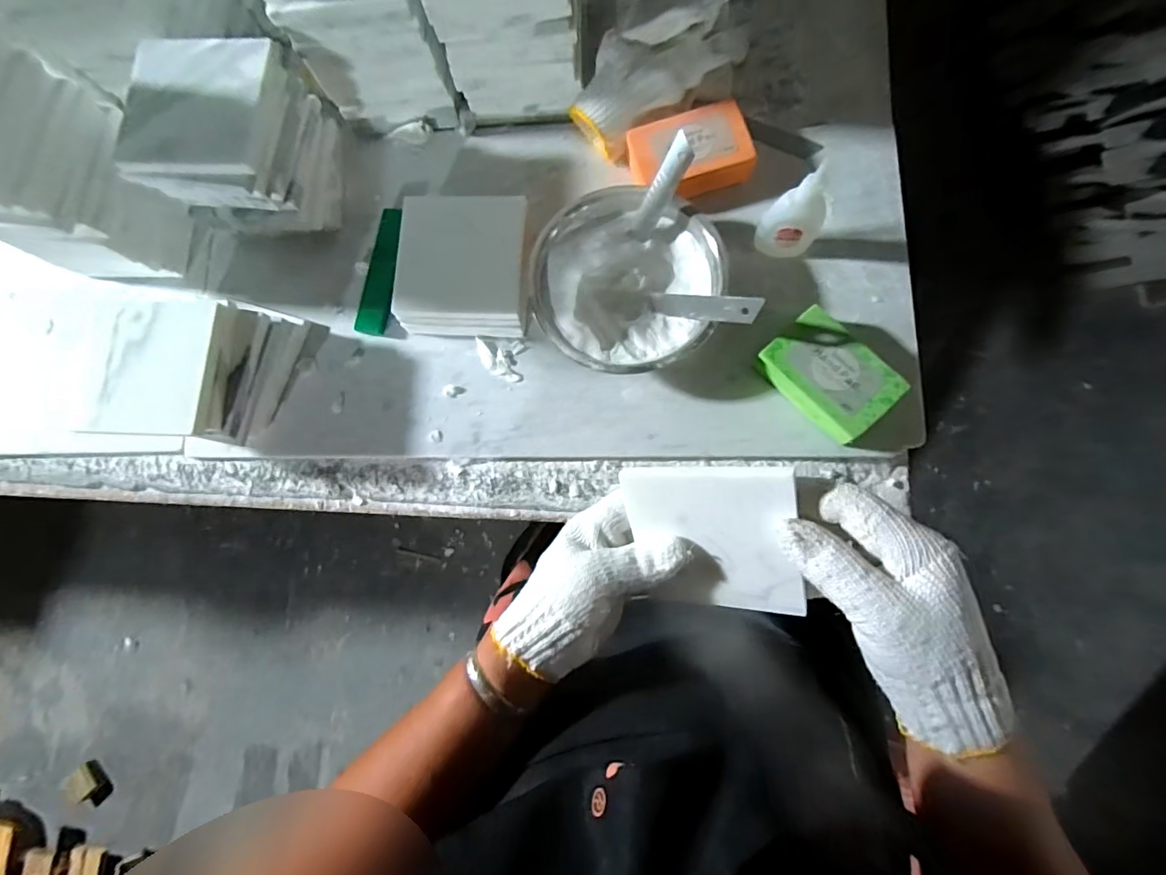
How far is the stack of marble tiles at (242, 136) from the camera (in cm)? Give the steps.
Endpoints: (116, 139), (342, 139)
True size ≈ 17.9 cm
Size in pixels = 342 − 116 = 226 px
Focal length ≈ 490 px
Distance = focal length × true size / size in pixels = 490 × 17.9 / 226 = 38.8 cm
